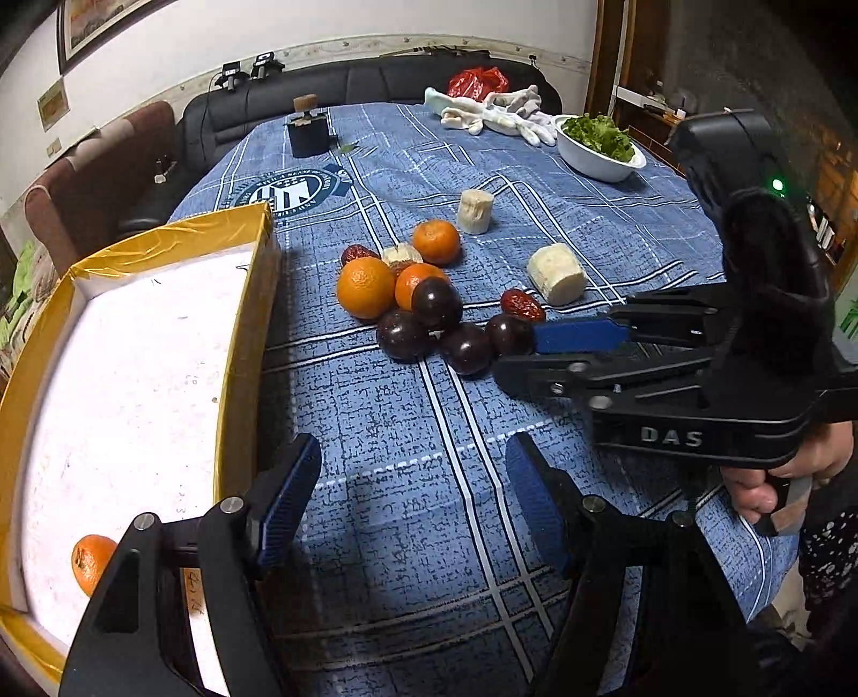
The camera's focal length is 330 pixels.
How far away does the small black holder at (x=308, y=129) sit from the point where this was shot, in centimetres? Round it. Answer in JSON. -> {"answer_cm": 36}
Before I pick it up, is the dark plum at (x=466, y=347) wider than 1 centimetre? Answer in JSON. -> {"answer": true}
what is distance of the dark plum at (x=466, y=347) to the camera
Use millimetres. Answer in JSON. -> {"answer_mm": 165}
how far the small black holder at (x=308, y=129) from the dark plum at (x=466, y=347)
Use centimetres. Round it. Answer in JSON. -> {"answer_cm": 40}
